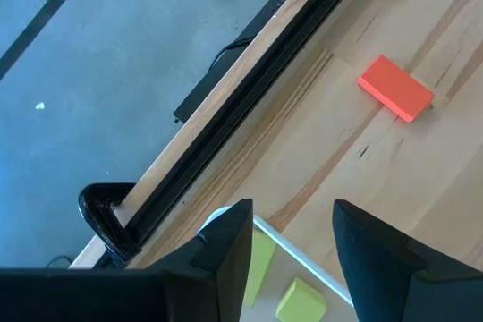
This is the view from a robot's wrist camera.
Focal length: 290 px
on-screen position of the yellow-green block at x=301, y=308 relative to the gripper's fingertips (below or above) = Below
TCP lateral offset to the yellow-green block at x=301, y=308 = Right: 14 millimeters
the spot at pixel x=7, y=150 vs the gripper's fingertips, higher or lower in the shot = Higher
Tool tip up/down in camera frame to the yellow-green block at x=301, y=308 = Down
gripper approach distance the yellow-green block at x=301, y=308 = 82 millimeters
